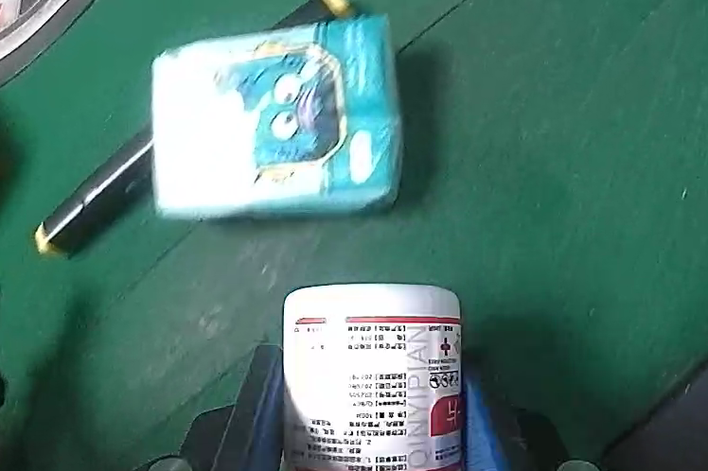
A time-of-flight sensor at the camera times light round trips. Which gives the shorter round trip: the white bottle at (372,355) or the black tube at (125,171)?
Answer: the white bottle
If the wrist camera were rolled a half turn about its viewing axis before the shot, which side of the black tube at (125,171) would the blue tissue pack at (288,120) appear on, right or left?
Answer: left
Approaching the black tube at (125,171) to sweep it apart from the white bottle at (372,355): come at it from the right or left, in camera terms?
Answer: right
